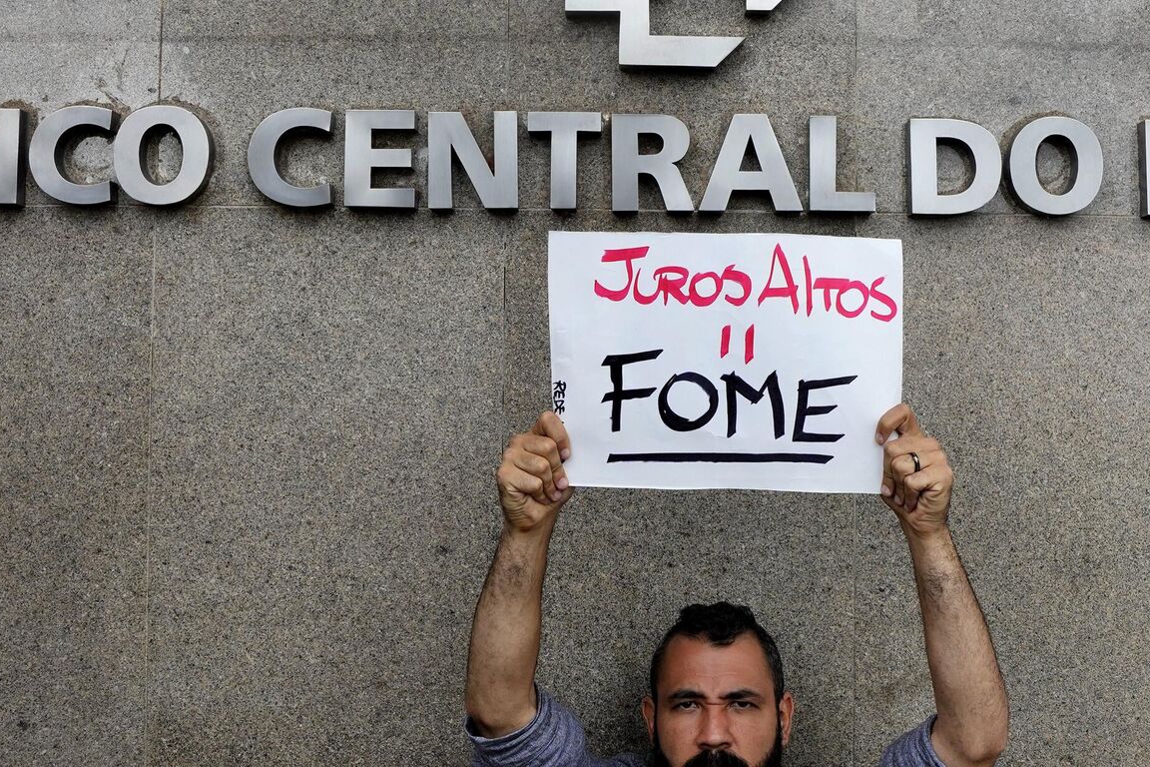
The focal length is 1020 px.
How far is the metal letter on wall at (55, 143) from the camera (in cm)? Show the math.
Opposite edges: (77, 104), (77, 205)
Physical span: about 28.8 cm
Span in the image = 205 - 104 = 101 px
Depth = focal length * physical span / span in the image = 1020 * 28.8 / 101 = 290.9 cm
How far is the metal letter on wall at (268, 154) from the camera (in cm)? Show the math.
Opposite edges: (293, 107), (293, 207)
Physical span: about 28.4 cm
Span in the image = 207 - 107 = 100 px
Depth = focal length * physical span / span in the image = 1020 * 28.4 / 100 = 289.7 cm
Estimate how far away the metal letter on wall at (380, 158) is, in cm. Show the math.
Opposite edges: (379, 109), (379, 208)
Physical span: about 28.2 cm
Span in the image = 208 - 109 = 99 px
Depth = focal length * physical span / span in the image = 1020 * 28.2 / 99 = 290.5 cm
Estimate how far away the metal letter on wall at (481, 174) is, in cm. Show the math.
Opposite edges: (494, 111), (494, 209)
Physical span: about 28.0 cm
Span in the image = 209 - 111 = 98 px
Depth = focal length * physical span / span in the image = 1020 * 28.0 / 98 = 291.4 cm
